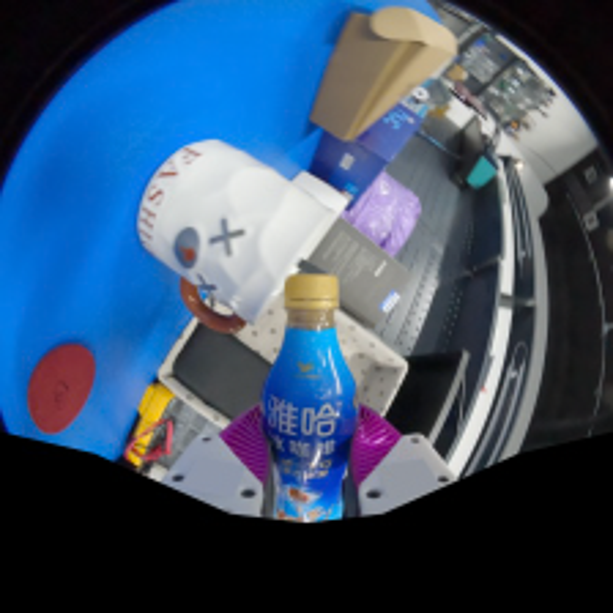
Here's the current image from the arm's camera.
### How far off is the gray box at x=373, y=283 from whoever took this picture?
44.5 cm

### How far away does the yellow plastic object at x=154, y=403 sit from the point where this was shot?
27.2 cm

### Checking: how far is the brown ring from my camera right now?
17.3 cm

